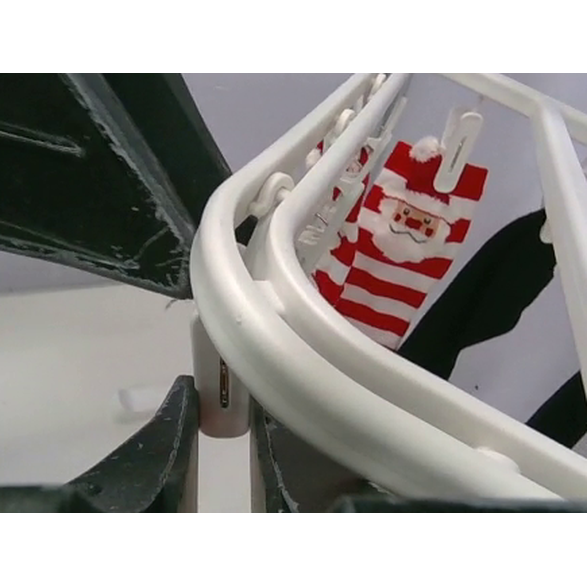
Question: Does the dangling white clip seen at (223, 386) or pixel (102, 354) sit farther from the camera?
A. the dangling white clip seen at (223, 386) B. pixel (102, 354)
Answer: B. pixel (102, 354)

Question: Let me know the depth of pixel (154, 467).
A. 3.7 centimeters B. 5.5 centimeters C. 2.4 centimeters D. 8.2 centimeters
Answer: D. 8.2 centimeters

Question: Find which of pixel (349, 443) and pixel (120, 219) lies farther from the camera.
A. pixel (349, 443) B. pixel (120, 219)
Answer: B. pixel (120, 219)

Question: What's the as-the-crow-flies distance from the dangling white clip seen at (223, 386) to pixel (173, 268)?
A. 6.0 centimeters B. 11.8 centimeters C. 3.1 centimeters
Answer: C. 3.1 centimeters

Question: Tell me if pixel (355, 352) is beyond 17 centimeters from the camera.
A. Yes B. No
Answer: B. No

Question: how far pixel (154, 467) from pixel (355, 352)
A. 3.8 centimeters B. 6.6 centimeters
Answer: A. 3.8 centimeters

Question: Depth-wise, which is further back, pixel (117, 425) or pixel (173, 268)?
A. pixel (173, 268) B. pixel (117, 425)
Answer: B. pixel (117, 425)

